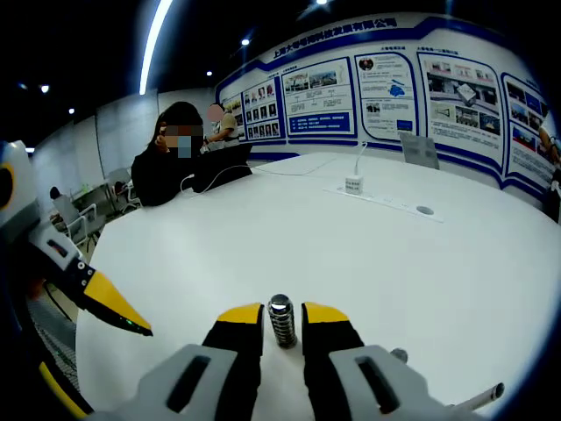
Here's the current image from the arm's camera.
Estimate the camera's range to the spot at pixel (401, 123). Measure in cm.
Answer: Approximately 148.0 centimetres
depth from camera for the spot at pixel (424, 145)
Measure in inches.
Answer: Approximately 39.3 inches
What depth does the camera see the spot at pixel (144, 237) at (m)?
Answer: Approximately 0.305 metres
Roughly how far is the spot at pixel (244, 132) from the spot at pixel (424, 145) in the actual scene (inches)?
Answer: Approximately 131.8 inches
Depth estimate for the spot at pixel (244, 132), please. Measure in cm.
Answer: Approximately 349.5 centimetres
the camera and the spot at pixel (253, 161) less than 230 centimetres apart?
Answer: No
